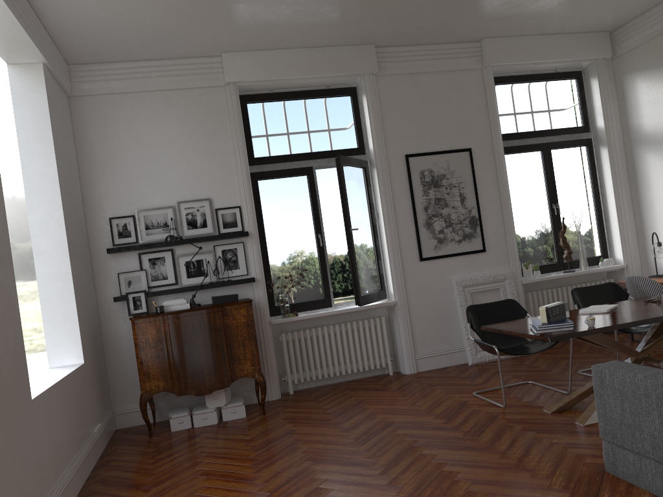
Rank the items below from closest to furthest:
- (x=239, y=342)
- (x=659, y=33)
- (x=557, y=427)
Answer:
(x=557, y=427) → (x=239, y=342) → (x=659, y=33)

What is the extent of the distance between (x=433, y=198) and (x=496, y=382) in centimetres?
239

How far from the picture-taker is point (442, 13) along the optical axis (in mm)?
6267

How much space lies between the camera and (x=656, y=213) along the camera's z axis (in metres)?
7.36

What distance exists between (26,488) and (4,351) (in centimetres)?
81

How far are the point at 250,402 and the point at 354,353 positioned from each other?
1366mm

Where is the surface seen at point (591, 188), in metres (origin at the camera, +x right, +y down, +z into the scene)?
(3.59, -1.00, 7.93)

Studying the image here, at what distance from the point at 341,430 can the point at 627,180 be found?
17.7 ft

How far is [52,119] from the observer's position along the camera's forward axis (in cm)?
532

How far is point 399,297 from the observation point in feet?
22.8

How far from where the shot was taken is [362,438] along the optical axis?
474 centimetres

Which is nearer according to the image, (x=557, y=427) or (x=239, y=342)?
(x=557, y=427)

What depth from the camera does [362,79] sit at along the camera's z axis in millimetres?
7020

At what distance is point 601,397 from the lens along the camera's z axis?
11.2ft

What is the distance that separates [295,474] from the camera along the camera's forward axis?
4142mm

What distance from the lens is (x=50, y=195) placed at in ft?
17.1

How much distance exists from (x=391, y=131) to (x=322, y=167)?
3.12 feet

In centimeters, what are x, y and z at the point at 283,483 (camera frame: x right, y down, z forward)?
(-33, 155, 400)

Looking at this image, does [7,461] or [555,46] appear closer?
[7,461]

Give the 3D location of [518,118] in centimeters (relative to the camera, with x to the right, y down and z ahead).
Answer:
(252, -192, 773)

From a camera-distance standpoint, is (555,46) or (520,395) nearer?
(520,395)

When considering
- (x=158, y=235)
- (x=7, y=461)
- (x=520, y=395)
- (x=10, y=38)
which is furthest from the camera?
(x=158, y=235)

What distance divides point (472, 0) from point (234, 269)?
387 centimetres
